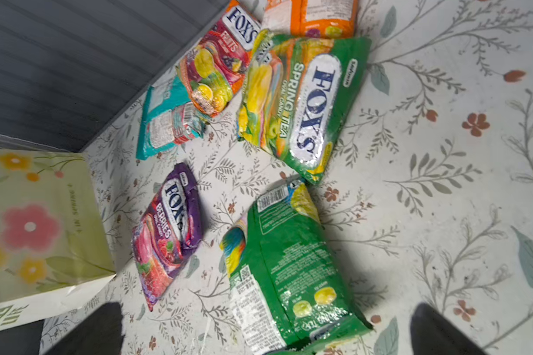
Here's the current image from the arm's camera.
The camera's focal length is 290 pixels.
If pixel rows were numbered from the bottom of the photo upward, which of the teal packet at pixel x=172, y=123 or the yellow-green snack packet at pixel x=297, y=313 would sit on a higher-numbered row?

The teal packet

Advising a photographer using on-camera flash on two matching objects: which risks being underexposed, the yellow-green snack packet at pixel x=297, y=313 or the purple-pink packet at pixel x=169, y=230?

The purple-pink packet

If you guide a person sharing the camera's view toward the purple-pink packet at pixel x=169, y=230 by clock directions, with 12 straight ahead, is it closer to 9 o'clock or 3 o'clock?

9 o'clock

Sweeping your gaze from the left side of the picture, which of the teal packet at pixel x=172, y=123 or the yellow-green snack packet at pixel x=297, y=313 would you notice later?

The yellow-green snack packet

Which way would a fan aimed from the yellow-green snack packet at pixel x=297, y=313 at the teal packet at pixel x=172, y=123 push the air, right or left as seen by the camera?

Left

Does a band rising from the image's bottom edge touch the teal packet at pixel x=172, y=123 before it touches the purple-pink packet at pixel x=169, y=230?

No

